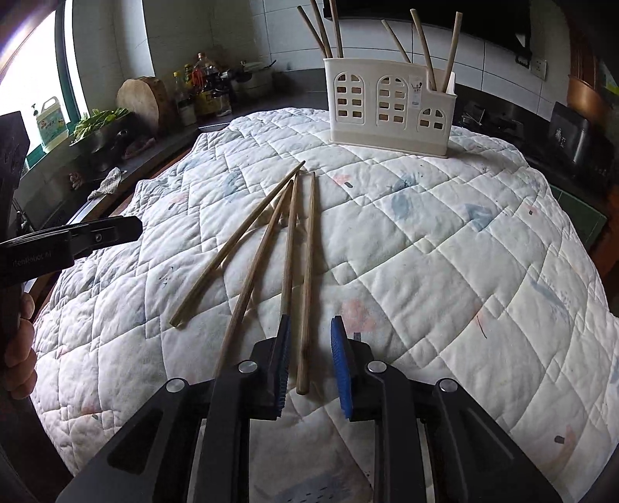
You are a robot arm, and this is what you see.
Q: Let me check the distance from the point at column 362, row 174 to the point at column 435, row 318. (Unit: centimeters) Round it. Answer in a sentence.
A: Between the point at column 362, row 174 and the point at column 435, row 318, the distance is 19 centimeters.
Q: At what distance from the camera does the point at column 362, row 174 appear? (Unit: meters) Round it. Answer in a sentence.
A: From the viewpoint of this photo, the point at column 362, row 174 is 0.27 meters away.
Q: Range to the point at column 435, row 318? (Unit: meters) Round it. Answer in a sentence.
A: From where the picture was taken, the point at column 435, row 318 is about 0.14 meters away.
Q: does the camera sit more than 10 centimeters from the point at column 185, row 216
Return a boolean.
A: True
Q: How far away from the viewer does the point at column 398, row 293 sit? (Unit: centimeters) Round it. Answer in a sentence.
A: Along the camera's viewing axis, the point at column 398, row 293 is 16 centimeters out.
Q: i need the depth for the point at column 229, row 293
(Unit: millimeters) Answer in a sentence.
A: From where the picture was taken, the point at column 229, row 293 is about 172 millimeters away.
